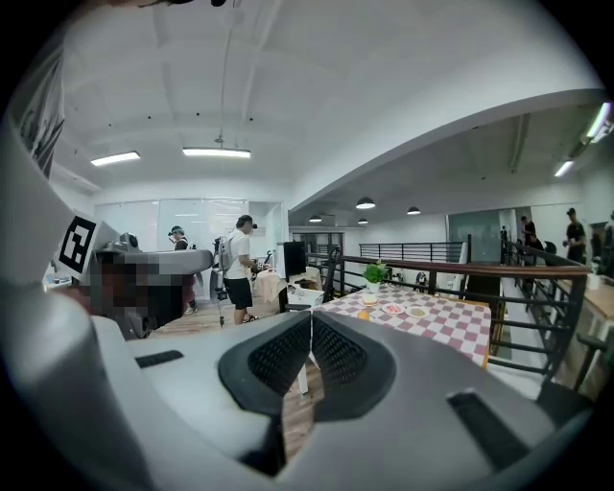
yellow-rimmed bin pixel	yellow-rimmed bin not visible
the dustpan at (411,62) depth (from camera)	no dustpan visible
